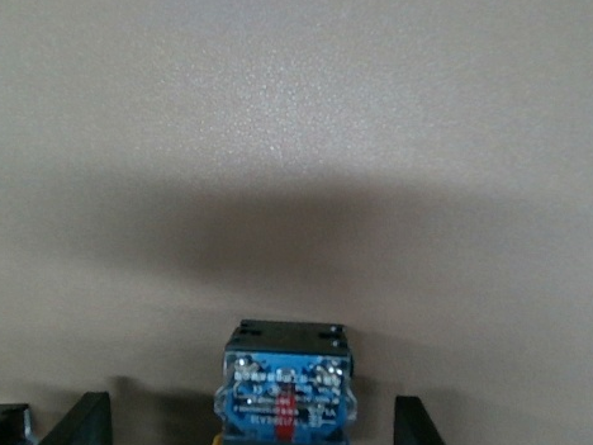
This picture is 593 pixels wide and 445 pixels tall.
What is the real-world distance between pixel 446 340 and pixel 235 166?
0.08 m

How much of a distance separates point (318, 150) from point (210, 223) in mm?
40

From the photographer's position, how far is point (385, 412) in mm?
154

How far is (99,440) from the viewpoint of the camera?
13.9 cm

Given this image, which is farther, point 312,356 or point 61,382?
point 61,382

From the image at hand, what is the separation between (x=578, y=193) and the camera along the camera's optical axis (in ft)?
0.48

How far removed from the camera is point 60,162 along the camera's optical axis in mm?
150

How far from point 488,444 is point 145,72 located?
0.16m

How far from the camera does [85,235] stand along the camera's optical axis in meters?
0.15

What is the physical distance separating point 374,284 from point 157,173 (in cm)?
7.4

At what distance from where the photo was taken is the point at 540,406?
0.499 feet

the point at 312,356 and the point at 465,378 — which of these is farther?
the point at 465,378

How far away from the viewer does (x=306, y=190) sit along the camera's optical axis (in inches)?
5.84

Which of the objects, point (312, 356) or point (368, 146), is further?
point (368, 146)

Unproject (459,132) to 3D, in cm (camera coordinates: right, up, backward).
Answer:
(4.8, 2.6, -14.5)

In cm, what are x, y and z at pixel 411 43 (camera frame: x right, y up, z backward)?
(3.3, 5.2, -14.3)

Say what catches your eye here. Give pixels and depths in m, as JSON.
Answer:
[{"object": "small button", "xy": [284, 411], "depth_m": 0.125}]

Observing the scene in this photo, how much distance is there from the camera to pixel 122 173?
15.0 centimetres
